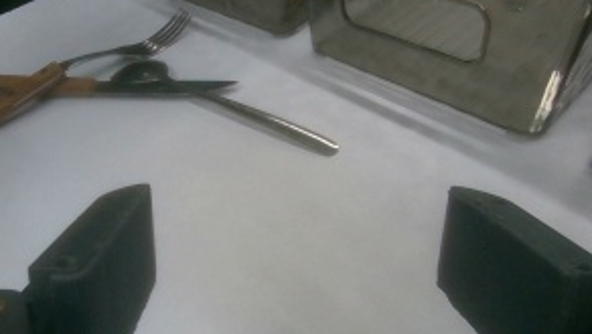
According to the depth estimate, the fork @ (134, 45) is 33.5 cm from the camera.
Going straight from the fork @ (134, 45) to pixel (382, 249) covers 25.1 cm.
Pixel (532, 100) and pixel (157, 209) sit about 18.6 cm from each other.
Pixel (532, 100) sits 21.0 cm from the camera.
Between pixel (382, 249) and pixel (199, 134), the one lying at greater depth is pixel (199, 134).
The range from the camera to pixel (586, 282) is 6.8 cm.
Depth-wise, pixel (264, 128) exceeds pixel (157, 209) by 3.3 cm.
